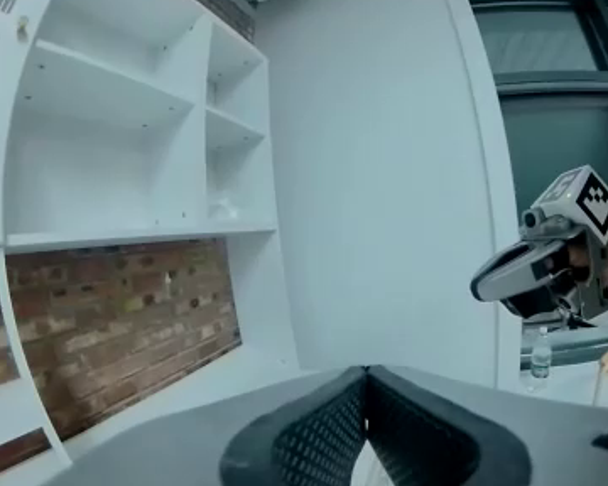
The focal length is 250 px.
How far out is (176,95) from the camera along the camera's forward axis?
0.56 metres

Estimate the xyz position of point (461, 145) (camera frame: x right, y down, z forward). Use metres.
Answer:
(0.608, -0.395, 0.845)

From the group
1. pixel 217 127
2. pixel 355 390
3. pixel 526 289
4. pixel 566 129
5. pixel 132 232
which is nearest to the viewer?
pixel 355 390

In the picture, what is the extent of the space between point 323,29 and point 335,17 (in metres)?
0.09

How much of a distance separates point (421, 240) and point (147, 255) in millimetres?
979

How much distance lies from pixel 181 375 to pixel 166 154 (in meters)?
0.71

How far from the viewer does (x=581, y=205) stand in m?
0.16

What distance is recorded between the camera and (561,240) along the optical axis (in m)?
0.17

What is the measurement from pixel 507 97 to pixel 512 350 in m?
1.28

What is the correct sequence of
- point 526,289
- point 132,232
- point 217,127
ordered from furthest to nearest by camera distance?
1. point 217,127
2. point 132,232
3. point 526,289

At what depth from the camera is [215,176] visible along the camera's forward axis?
3.160 feet

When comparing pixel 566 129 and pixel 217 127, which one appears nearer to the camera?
pixel 217 127

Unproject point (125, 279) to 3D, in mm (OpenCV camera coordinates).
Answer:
(-537, 105, 720)

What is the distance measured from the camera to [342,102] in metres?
1.07

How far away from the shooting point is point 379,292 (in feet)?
3.38

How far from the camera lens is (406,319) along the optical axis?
38.66 inches

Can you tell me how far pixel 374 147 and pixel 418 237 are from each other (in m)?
0.42

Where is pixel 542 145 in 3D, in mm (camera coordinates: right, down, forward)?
(1203, -525, 910)

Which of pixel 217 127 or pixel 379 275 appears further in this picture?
pixel 379 275

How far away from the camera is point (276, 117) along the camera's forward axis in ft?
4.04

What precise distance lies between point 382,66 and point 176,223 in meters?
1.04

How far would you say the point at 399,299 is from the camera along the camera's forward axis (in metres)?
0.99

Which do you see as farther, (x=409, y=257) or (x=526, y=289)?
(x=409, y=257)
